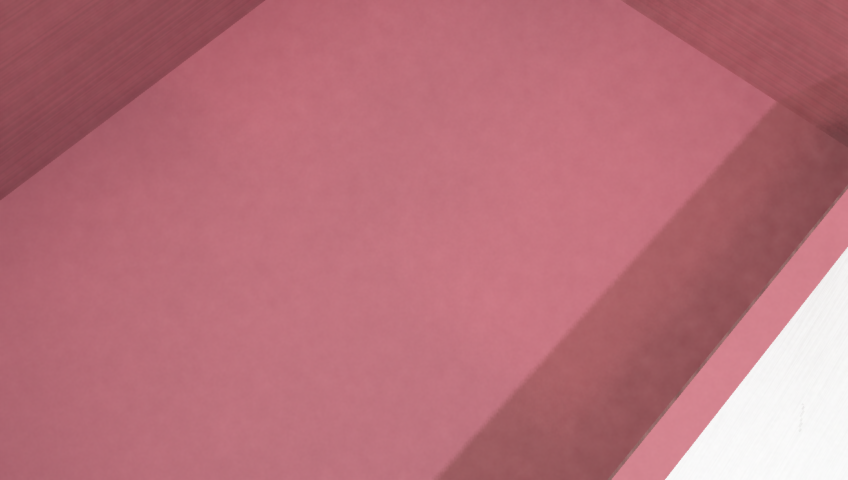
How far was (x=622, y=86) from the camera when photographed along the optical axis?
0.259 metres

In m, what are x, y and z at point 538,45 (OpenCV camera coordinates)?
(0.034, -0.058, 0.266)

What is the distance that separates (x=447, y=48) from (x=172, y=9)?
0.259 feet

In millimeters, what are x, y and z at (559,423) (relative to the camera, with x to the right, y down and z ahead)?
(32, 44, 213)

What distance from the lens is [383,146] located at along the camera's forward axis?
9.81 inches

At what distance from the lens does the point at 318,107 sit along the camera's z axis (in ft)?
0.837

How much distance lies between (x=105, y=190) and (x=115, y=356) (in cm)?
4.9

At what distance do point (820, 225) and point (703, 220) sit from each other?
0.074 meters

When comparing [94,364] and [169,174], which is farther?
[169,174]

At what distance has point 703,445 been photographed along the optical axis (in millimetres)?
214

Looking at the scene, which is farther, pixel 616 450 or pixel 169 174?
pixel 169 174

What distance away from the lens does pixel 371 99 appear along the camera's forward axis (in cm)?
25.6

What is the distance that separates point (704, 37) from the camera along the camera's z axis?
26.1 cm

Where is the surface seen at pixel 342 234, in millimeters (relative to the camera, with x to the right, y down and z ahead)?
(-22, -1, 236)

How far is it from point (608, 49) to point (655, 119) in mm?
28

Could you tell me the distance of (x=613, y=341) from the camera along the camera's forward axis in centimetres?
22.3

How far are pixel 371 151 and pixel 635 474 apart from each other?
0.131m

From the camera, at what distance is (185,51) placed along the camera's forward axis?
26.0 centimetres

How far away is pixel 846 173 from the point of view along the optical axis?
0.246m

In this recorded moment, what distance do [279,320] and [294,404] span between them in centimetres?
2.2
